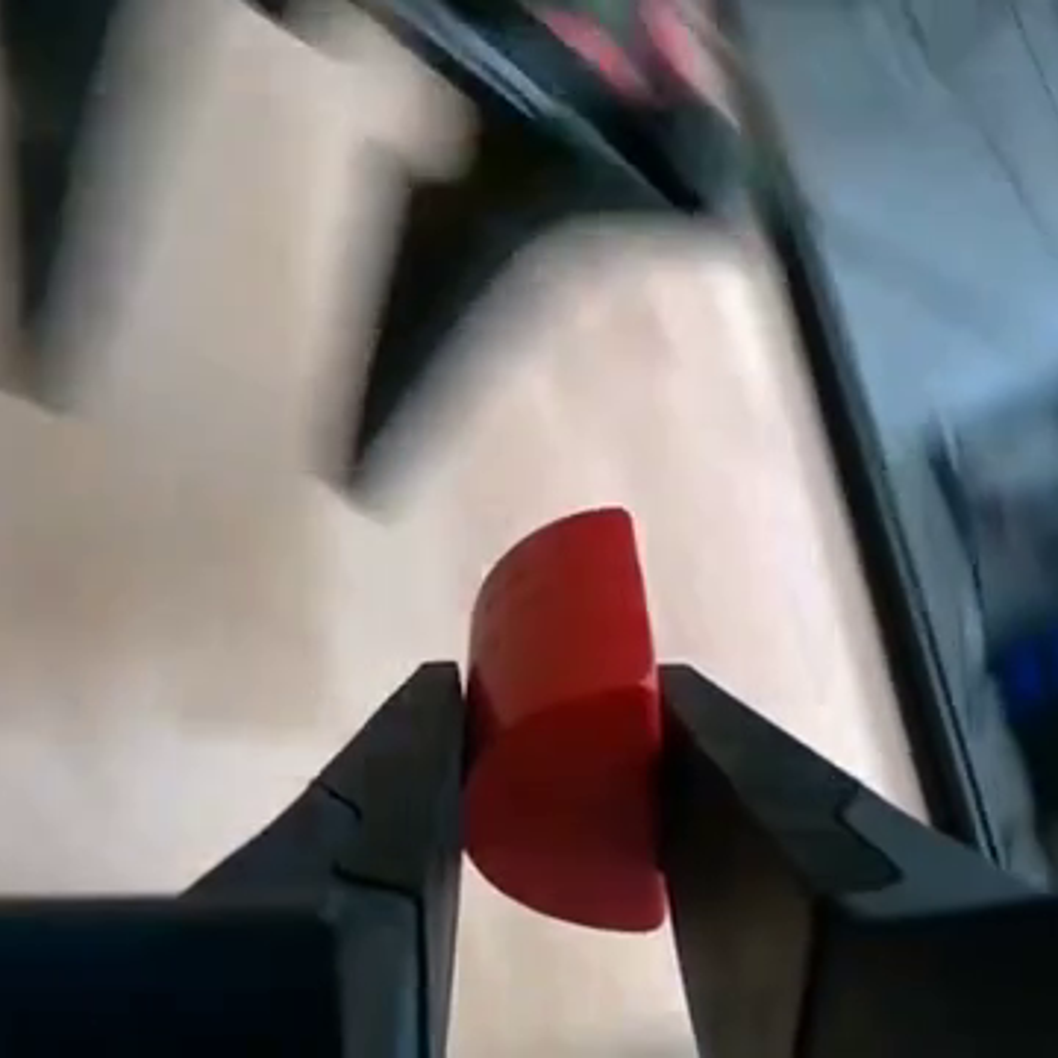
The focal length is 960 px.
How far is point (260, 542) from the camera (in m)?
0.284
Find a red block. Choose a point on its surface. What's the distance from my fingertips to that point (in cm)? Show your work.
Where the fingertips would meet: pixel (560, 698), depth ≈ 10.9 cm
Red block: pixel (565, 721), depth ≈ 8.8 cm
Ahead = object depth − fingertip depth = 8.8 − 10.9 = -2.1 cm
Right of the fingertips ≈ -0.2 cm
Down from the fingertips ≈ -0.1 cm
Straight-line distance = √(ahead² + right² + down²) = √((-2.1)² + (-0.2)² + (-0.1)²) = 2.1 cm
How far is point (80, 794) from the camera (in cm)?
22.9
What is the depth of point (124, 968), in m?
0.037
